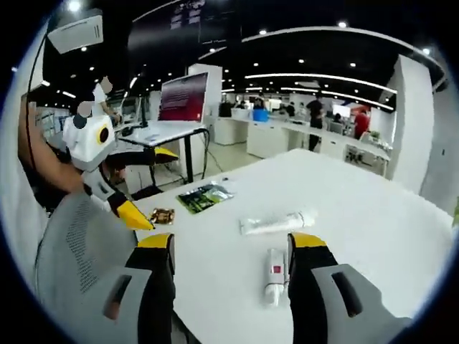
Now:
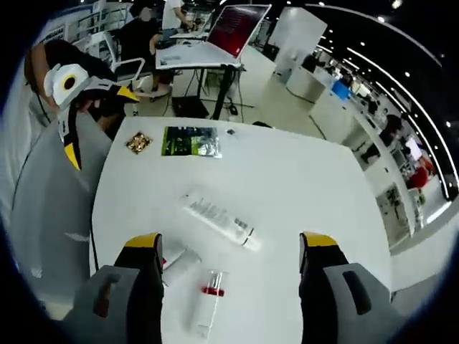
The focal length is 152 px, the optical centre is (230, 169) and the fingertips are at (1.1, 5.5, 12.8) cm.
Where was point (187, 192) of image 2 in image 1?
[240, 223]
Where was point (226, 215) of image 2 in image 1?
[279, 217]
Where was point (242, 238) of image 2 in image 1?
[300, 220]
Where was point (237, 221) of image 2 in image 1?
[288, 215]
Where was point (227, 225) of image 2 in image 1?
[286, 220]
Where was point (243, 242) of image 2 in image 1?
[302, 222]
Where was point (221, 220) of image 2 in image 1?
[280, 221]
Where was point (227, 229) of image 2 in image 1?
[289, 222]
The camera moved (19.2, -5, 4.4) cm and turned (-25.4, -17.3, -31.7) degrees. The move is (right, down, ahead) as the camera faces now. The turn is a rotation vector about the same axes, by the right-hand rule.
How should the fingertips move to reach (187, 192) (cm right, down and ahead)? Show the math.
Same point in image 1: (240, 223)
Lens distortion: small
Without the rotation = (240, 223) rotated by (25.4, 17.3, 31.7) degrees = (273, 167)
Disparity in x = 273 - 187 = 86 px
Pixels from centre = 273 - 230 = 43 px
Depth = (focal length * move right - pixels from centre * move ahead) / disparity = (152 * 19.2 - 43 * 4.4) / 86 = (2918.4 - 189.2) / 86 = 2729.2 / 86 = 31.7 cm
Right of the camera ~ -9.4 cm
Down from the camera ~ 5.0 cm
Offset = (right, down, depth) - fingertips = (-9.4, 5.0, 31.7) - (1.1, 5.5, 12.8) = (-10.5, -0.5, 18.9) cm
Between the fingers? no
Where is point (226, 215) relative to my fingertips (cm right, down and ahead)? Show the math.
Same point in image 1: (279, 217)
Lens distortion: small
Without the rotation = (279, 217) rotated by (25.4, 17.3, 31.7) degrees = (311, 185)
Disparity in x = 311 - 226 = 85 px
Pixels from centre = 311 - 230 = 81 px
Depth = (focal length * move right - pixels from centre * move ahead) / disparity = (152 * 19.2 - 81 * 4.4) / 85 = (2918.4 - 356.4) / 85 = 2562 / 85 = 30.1 cm
Right of the camera ~ -0.9 cm
Down from the camera ~ 9.5 cm
Offset = (right, down, depth) - fingertips = (-0.9, 9.5, 30.1) - (1.1, 5.5, 12.8) = (-2.0, 4.0, 17.3) cm
Between the fingers? no
